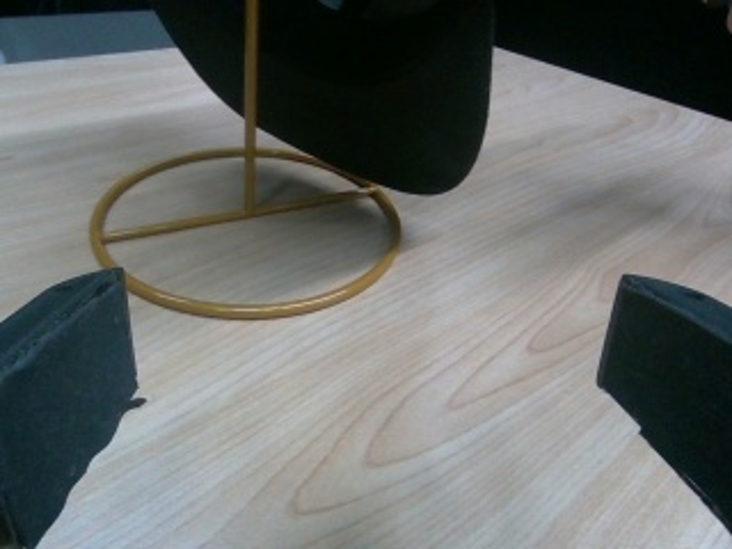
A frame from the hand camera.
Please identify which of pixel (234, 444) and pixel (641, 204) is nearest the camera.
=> Pixel (234, 444)
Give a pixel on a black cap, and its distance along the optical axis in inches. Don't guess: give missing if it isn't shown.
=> (374, 92), 7.7 in
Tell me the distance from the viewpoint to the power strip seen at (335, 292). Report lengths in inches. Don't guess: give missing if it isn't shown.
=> missing
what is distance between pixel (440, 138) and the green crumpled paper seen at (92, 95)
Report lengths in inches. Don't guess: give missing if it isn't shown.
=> missing
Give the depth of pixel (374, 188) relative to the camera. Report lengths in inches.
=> 11.6 in
